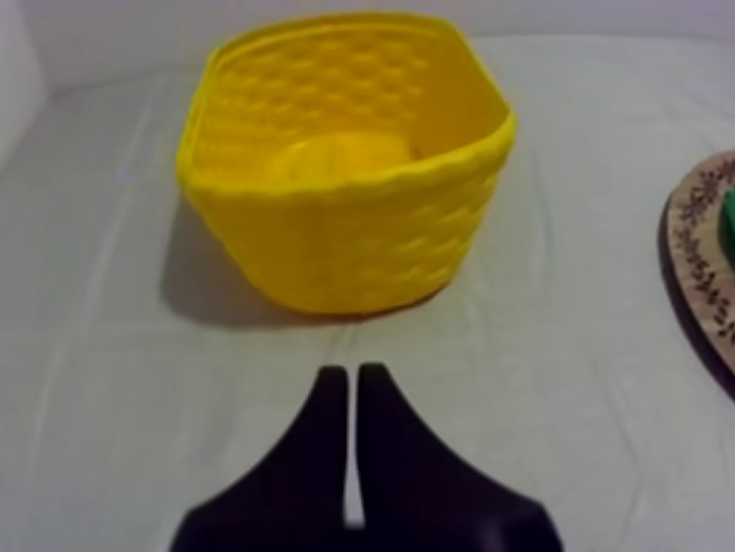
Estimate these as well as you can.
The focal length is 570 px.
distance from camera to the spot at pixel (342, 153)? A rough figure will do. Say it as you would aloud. nineteen inches
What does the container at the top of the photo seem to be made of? It seems to be made of moulded plastic.
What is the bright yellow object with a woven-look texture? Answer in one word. Basket
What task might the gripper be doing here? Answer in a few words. Possibly moving objects, but it's unclear
